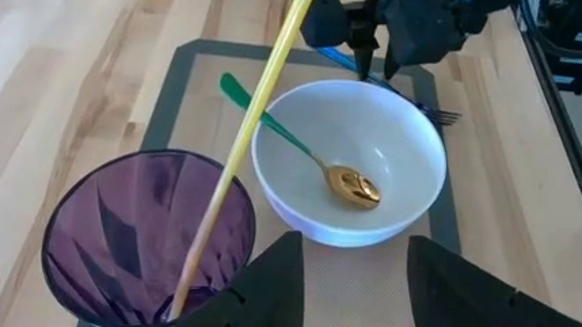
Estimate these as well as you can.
In the left-right direction, the purple cup near (148, 240) is displaced from the claw by 0.119 m to the left.
The horizontal offset in the image from the tool tip to the green handle near (276, 126) is 0.050 m to the left.
Measured along the approach axis, the fingertips are short of the green handle near (276, 126) by 0.270 m.
To be level with the purple cup near (148, 240), the gripper must still advance 0.147 m.
